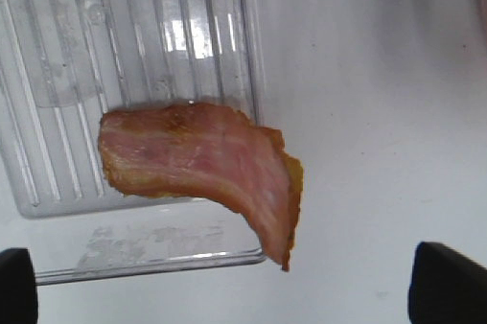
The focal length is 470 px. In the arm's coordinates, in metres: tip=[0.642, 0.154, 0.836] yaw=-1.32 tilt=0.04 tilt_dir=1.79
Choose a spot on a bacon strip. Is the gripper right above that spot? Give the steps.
Bacon strip: pixel (206, 171)
Going straight down, the gripper lands at: (227, 152)
Error right in the image ≈ -0.010 m
Error up in the image ≈ -0.012 m
Image right, in the arm's axes = (cos(yaw), sin(yaw)) = (cos(-1.32), sin(-1.32)) = (0.248, -0.969)
Image up, in the arm's axes = (-sin(yaw), cos(yaw)) = (0.969, 0.248)
Move = error right · image right + error up · image up = -0.010 · (0.248, -0.969) + (-0.012) · (0.969, 0.248) = (-0.014, 0.007) m
Target = tip + move = (0.642, 0.154) + (-0.014, 0.007) = (0.628, 0.161) m
Length of the move = √((-0.014)² + 0.007²) = 0.016 m
Lined up (within 0.02 m)? 0.016 < 0.02, so yes
